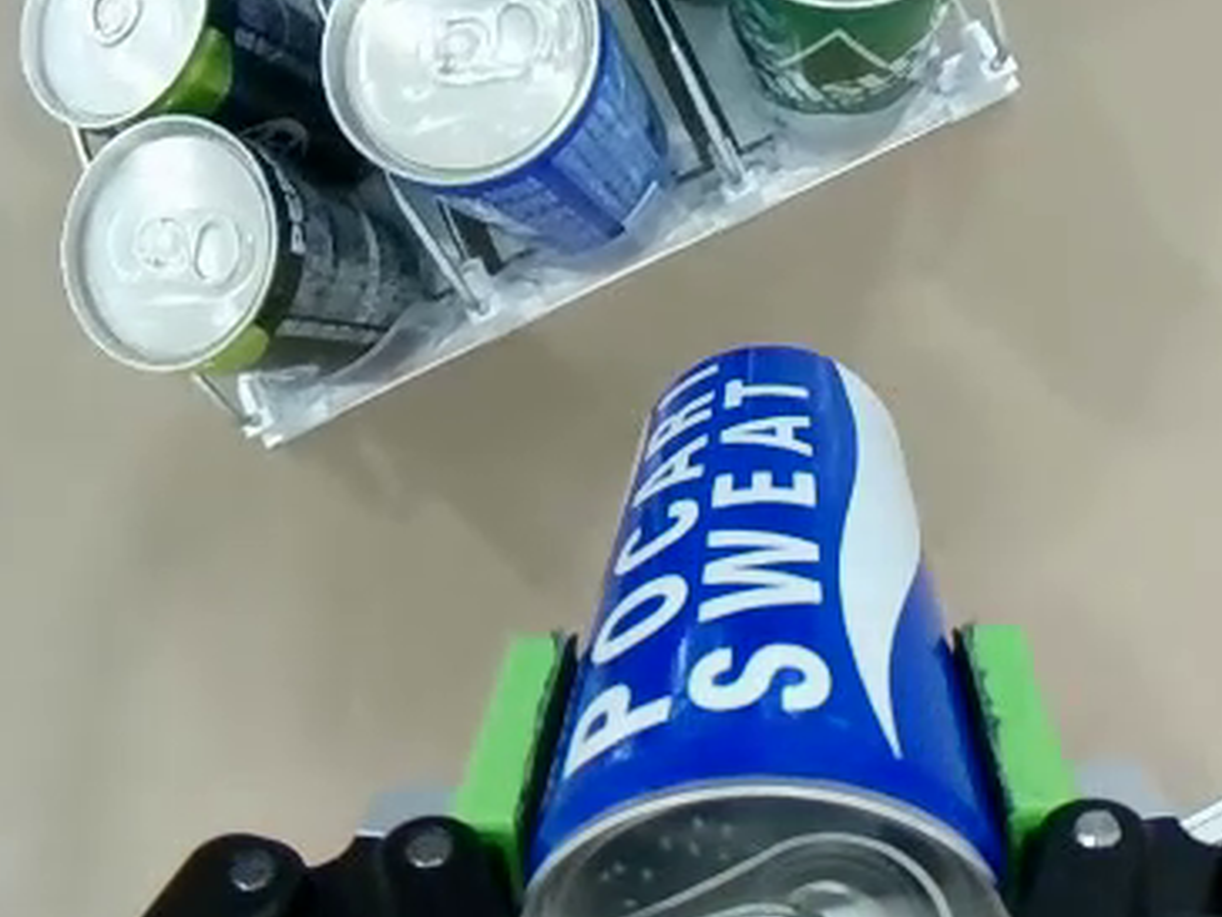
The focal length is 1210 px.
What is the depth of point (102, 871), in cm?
34.3
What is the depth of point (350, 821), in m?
0.34
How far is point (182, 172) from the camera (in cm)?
22.6
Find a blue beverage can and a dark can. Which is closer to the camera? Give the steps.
Blue beverage can: pixel (770, 841), depth ≈ 9.9 cm
Dark can: pixel (209, 260), depth ≈ 22.6 cm
Depths: 9.9 < 22.6
Closer: blue beverage can
